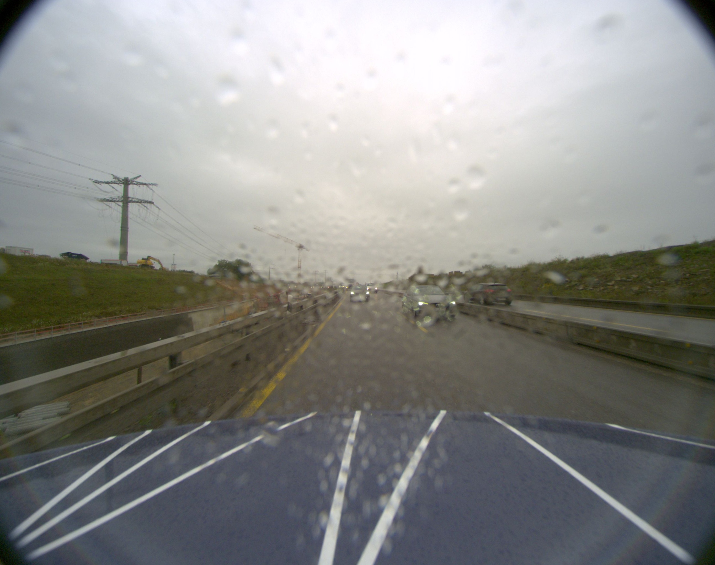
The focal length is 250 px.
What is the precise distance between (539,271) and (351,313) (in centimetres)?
2887

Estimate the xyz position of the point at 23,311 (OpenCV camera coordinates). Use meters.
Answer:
(-45.55, 3.60, 34.06)

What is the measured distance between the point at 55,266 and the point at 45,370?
26.7 m

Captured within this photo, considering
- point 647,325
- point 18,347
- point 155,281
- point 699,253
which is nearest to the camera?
point 647,325

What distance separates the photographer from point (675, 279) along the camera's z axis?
1661cm

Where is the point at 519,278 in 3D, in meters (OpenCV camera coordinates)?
(21.50, -0.93, 33.64)

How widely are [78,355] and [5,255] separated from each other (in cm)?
2801

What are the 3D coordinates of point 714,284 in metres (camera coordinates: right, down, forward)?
(20.50, -0.03, 14.47)

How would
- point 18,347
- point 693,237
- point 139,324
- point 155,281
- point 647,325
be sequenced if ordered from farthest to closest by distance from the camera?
point 155,281
point 139,324
point 18,347
point 693,237
point 647,325

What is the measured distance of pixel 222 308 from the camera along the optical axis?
7330 cm

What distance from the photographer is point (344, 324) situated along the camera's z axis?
10531 mm

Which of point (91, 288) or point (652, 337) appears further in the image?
point (91, 288)

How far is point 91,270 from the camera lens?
51139 mm

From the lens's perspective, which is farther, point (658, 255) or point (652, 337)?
point (658, 255)

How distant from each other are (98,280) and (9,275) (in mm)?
11859

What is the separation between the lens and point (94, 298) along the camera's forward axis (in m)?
44.6

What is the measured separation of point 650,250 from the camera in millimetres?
20892

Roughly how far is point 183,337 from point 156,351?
9812mm

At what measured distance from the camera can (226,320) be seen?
67.1 meters

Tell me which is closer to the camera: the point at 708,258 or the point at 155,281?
the point at 708,258

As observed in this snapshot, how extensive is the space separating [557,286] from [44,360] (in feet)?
198

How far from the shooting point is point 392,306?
18.1 meters

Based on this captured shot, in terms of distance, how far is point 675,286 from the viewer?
1625 cm
